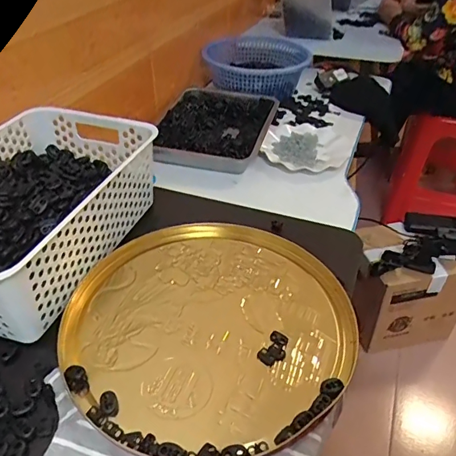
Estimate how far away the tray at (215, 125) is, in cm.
99.2
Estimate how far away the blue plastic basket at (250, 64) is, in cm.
114.0
